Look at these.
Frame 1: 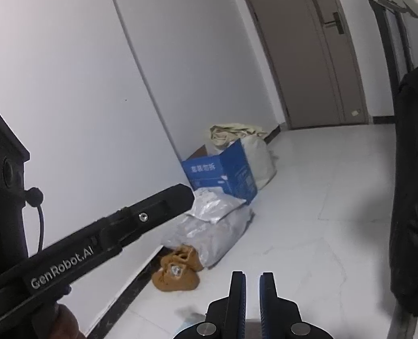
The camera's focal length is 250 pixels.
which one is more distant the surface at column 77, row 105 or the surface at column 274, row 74 surface at column 274, row 74
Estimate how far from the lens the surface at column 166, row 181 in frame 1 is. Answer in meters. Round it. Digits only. 1.4
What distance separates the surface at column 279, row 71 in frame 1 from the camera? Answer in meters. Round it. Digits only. 2.3
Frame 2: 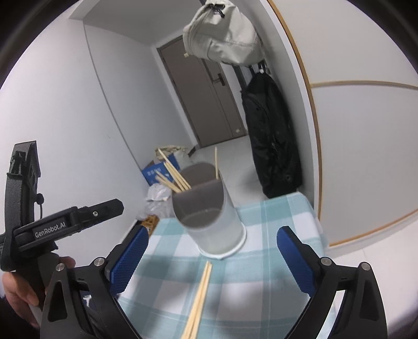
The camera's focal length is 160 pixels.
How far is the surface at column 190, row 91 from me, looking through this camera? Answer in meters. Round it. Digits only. 2.3
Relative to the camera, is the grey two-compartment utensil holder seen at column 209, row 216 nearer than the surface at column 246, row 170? Yes
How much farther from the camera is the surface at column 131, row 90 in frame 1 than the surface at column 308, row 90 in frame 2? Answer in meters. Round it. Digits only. 1.0
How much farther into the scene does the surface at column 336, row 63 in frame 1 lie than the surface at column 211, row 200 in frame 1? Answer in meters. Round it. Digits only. 0.6
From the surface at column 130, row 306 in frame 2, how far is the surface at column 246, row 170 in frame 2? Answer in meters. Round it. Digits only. 1.4
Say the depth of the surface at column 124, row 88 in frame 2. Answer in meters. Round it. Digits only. 1.4
